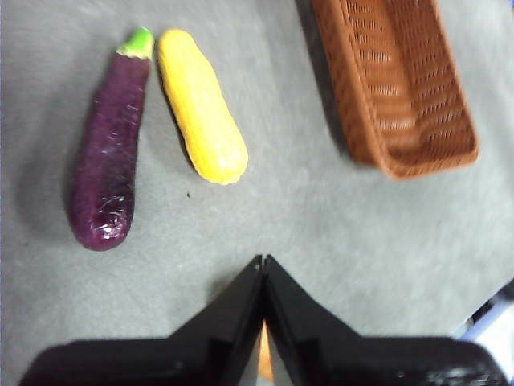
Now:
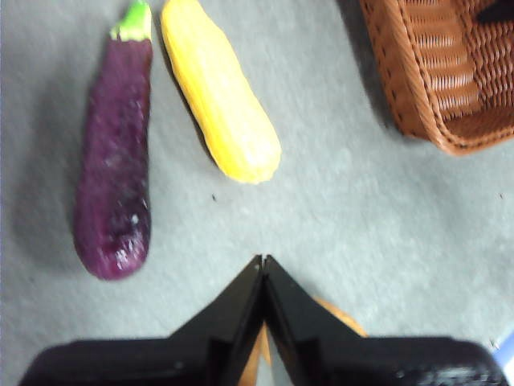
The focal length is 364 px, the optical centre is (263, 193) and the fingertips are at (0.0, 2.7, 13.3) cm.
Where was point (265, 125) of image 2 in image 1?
[237, 138]
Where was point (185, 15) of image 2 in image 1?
[179, 45]
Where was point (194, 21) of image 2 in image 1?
[186, 49]
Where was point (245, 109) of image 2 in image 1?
[221, 123]
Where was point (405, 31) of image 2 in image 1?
[359, 77]
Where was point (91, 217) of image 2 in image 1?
[86, 192]
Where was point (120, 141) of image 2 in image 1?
[116, 135]
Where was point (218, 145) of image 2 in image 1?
[196, 150]
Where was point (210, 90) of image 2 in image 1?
[194, 104]
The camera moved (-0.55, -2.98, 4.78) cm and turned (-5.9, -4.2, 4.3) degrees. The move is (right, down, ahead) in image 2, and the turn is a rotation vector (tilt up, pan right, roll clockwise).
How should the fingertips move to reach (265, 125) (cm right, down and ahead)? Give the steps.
Same point in image 1: (237, 138)
Lens distortion: small
With the camera's turn undone = (237, 138) rotated by (5.9, 4.2, -4.3) degrees = (258, 100)
Shift in y = 100 - 125 = -25 px
Pixels from centre = 100 - 193 = -93 px
Depth = (focal length * move down - pixels from centre * move ahead) / shift = (364 * (-2.98) - (-93) * 4.78) / (-25) = (-1084.72 - (-444.54)) / (-25) = -640.18 / (-25) = 25.6 cm
Right of the camera = (x - centre x) * depth / focal length = (265 - 263) * 25.6 / 364 = 0.1 cm
Down from the camera = (y - centre y) * depth / focal length = (125 - 193) * 25.6 / 364 = -4.8 cm
Offset = (right, down, depth) - fingertips = (0.1, -4.8, 25.6) - (0.0, 2.7, 13.3) = (0.1, -7.5, 12.3) cm
Would closing now pinch that exact spot? no
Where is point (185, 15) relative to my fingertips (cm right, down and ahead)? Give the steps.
Same point in image 1: (179, 45)
Lens distortion: small
With the camera's turn undone = (179, 45) rotated by (5.9, 4.2, -4.3) degrees = (191, 8)
Shift in y = 8 - 15 = -7 px, too small to triangulate
Estimated depth ≈ 24.5 cm
Right of the camera = (x - centre x) * depth / focal length = (185 - 263) * 24.5 / 364 = -5.2 cm
Down from the camera = (y - centre y) * depth / focal length = (15 - 193) * 24.5 / 364 = -12.0 cm
Offset = (right, down, depth) - fingertips = (-5.2, -12.0, 24.5) - (0.0, 2.7, 13.3) = (-5.2, -14.7, 11.2) cm
Would closing now pinch that exact spot? no
